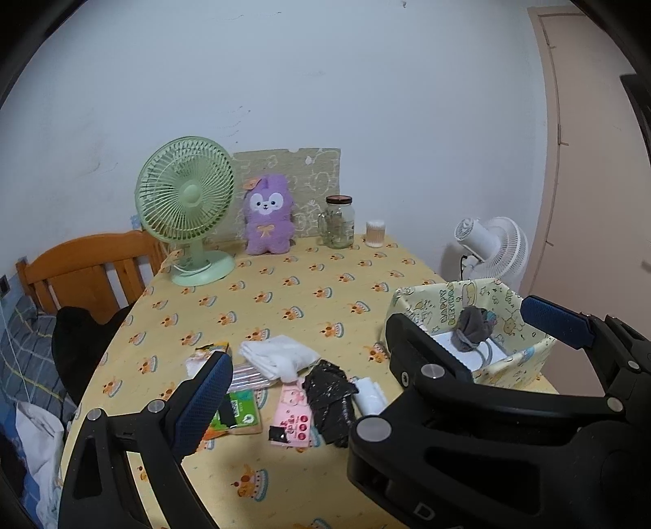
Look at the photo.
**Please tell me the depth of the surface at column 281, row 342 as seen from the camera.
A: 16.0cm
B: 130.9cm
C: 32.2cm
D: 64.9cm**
C

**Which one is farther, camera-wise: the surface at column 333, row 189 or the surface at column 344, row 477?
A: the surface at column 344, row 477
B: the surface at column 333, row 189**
B

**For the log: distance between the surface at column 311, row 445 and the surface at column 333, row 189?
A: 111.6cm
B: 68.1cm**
B

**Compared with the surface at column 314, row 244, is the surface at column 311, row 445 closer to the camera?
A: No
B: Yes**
B

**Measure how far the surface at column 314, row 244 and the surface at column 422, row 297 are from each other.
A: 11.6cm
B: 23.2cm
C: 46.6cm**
C

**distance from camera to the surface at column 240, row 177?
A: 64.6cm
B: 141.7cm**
A

